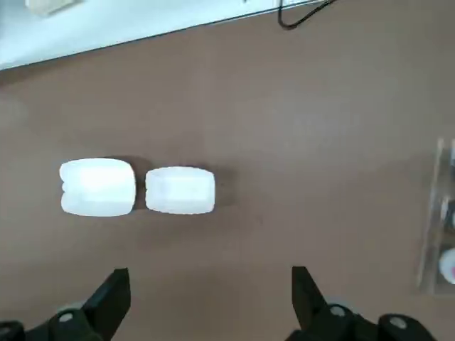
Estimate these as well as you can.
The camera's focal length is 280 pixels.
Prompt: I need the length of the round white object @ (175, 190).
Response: About 131 mm.

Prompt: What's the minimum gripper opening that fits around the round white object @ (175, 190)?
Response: That'd be about 86 mm.

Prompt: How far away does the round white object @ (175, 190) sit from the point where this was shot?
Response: 510 mm from the camera.

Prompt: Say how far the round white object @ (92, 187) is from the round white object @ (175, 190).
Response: Roughly 169 mm.

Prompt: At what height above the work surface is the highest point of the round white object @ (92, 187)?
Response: Its top is 39 mm up.

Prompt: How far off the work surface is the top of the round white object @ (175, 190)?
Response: It reaches 43 mm.

